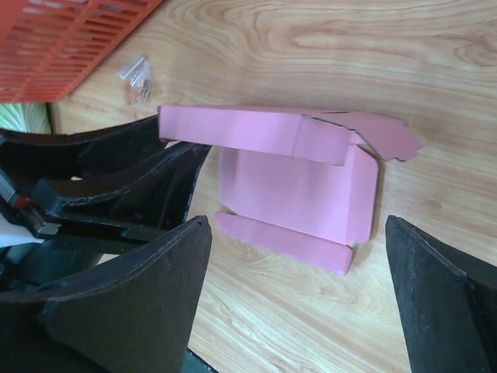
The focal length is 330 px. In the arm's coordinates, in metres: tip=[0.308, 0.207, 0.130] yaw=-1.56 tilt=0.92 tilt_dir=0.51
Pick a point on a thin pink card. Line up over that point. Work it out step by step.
Thin pink card: at (299, 171)
Where the gripper would land: (376, 194)
Error right in the image: about -0.068 m
Error up in the image: about 0.016 m
Image right, in the arm's axes = (cos(yaw), sin(yaw)) = (cos(-1.56), sin(-1.56)) = (0.011, -1.000)
Image up, in the arm's axes = (-sin(yaw), cos(yaw)) = (1.000, 0.011)
Move = error right * image right + error up * image up = -0.068 * (0.011, -1.000) + 0.016 * (1.000, 0.011) = (0.015, 0.068) m
New position = tip + move = (0.308, 0.207) + (0.015, 0.068) = (0.323, 0.275) m
Distance to move = sqrt(0.015^2 + 0.068^2) = 0.070 m
Lined up before moving (within 0.02 m)? 0.070 >= 0.02, so no
